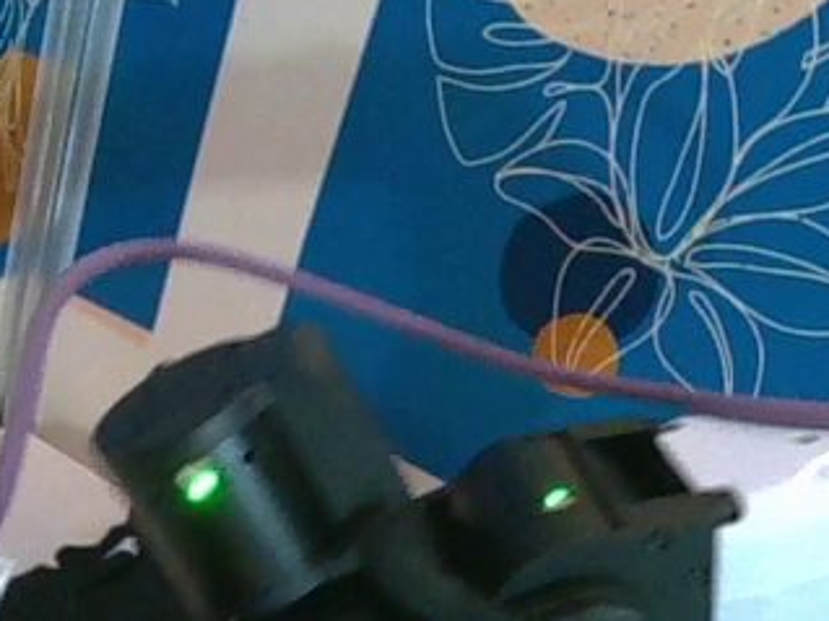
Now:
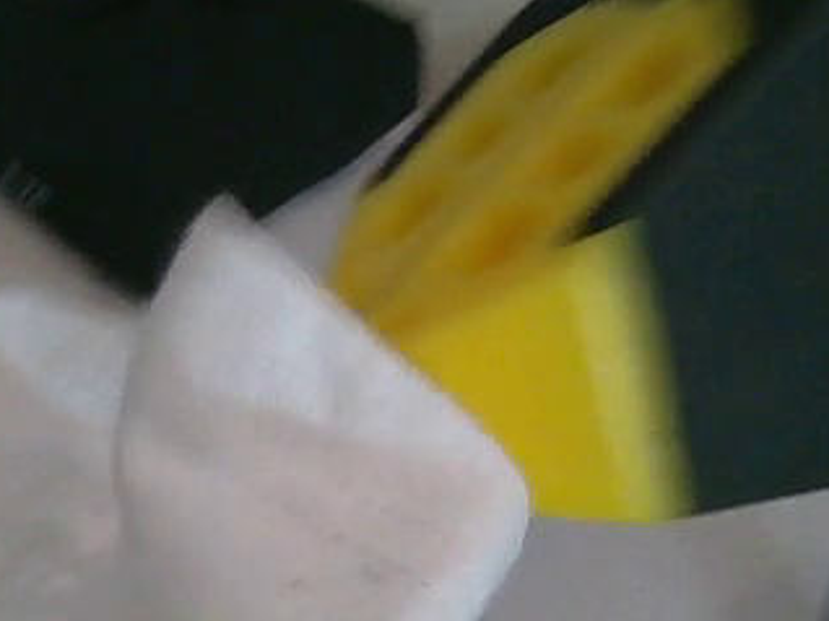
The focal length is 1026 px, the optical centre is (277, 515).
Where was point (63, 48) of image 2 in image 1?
[78, 613]
